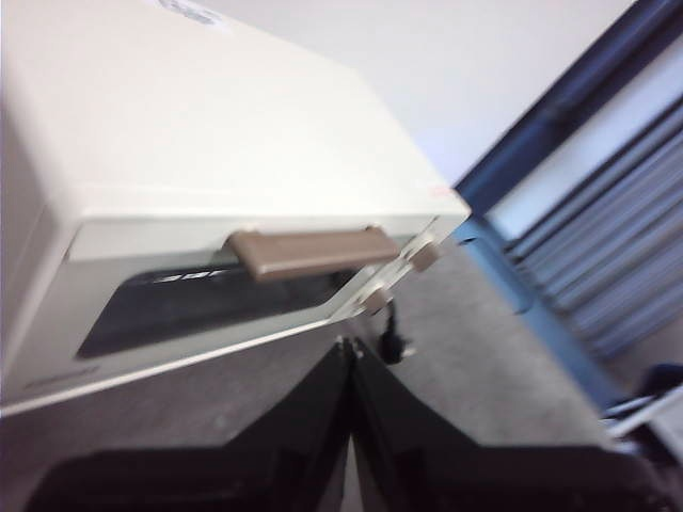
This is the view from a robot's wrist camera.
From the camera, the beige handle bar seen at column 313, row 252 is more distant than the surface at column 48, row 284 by 2.9 in.
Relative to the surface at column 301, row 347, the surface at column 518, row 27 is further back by 19.2 in.
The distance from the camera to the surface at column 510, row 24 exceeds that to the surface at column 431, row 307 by 9.5 in.
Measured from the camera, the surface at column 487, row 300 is 33.9 in away.
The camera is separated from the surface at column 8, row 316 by 8.5 in.
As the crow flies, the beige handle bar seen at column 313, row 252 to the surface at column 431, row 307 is 18.7 in.
